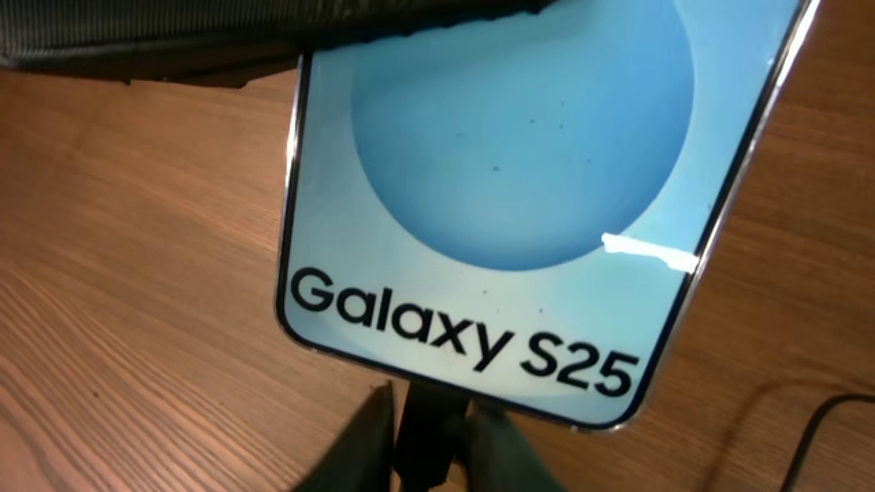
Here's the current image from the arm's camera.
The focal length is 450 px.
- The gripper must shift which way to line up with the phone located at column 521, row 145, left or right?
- Right.
